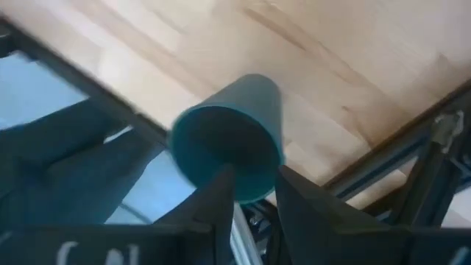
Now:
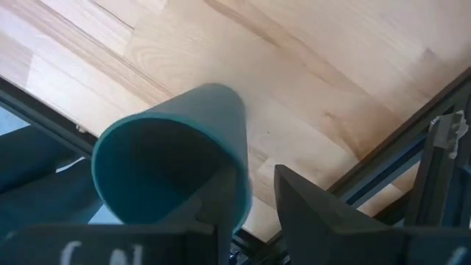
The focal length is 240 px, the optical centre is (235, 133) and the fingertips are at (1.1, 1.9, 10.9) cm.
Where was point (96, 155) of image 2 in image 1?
[174, 138]
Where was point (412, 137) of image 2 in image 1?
[417, 132]
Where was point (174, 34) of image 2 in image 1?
[216, 37]
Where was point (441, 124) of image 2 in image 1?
[443, 122]
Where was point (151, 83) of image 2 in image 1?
[197, 76]
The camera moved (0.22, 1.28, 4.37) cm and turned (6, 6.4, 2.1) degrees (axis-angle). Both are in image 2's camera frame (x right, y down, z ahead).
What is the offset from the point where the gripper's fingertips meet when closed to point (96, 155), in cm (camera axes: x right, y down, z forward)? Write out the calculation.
Same point in image 1: (174, 138)
Lens distortion: small
Without the rotation = (174, 138) rotated by (-6, -6.4, -2.1) degrees = (145, 167)
Parallax in x = 145 - 96 = 49 px
Pixels from centre = 145 - 235 = -90 px
Depth = (focal length * move right - pixels from centre * move ahead) / parallax = (240 * 0.22 - (-90) * 4.37) / 49 = (52.8 - (-393.3)) / 49 = 446.1 / 49 = 9.1 cm
Right of the camera = (x - centre x) * depth / focal length = (96 - 235) * 9.1 / 240 = -5.3 cm
Down from the camera = (y - centre y) * depth / focal length = (155 - 133) * 9.1 / 240 = 0.8 cm
Offset = (right, down, depth) - fingertips = (-5.3, 0.8, 9.1) - (1.1, 1.9, 10.9) = (-6.4, -1.1, -1.8) cm
Would closing now pinch that exact spot? no
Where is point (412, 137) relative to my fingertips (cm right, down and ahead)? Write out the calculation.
Same point in image 1: (417, 132)
Lens distortion: small
Without the rotation = (417, 132) rotated by (-6, -6.4, -2.1) degrees = (379, 151)
Parallax in x = 379 - 412 = -33 px
Pixels from centre = 379 - 235 = 144 px
Depth = (focal length * move right - pixels from centre * move ahead) / parallax = (240 * 0.22 - 144 * 4.37) / (-33) = (52.8 - 629.28) / (-33) = -576.48 / (-33) = 17.5 cm
Right of the camera: about 13.1 cm
Down from the camera: about 0.3 cm
Offset = (right, down, depth) - fingertips = (13.1, 0.3, 17.5) - (1.1, 1.9, 10.9) = (12.0, -1.6, 6.6) cm
Would closing now pinch that exact spot? no
